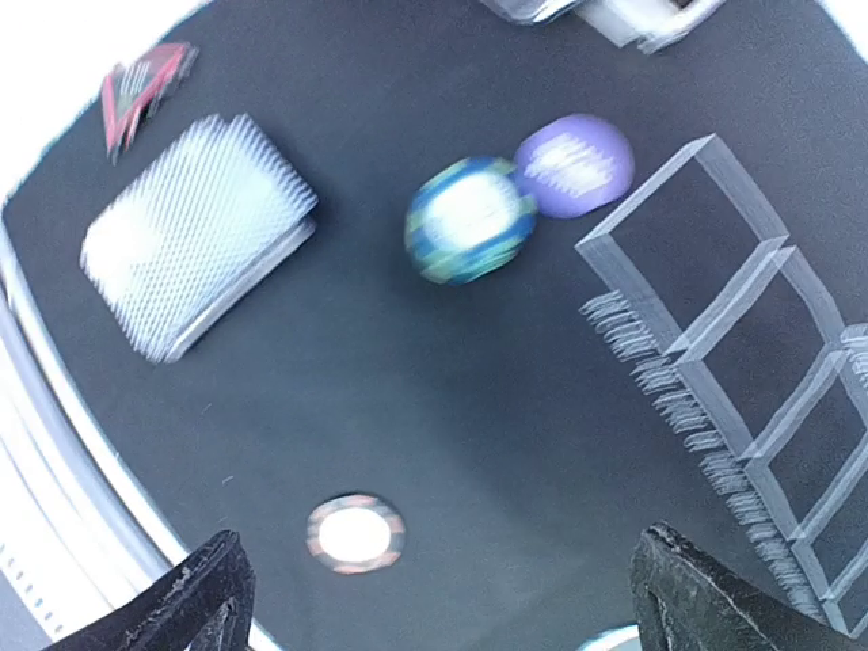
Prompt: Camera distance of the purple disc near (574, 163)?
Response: 19.9 cm

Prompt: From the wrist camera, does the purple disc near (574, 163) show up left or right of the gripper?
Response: right

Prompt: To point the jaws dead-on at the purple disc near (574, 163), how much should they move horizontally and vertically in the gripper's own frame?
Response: right by 6.3 cm; up by 6.9 cm

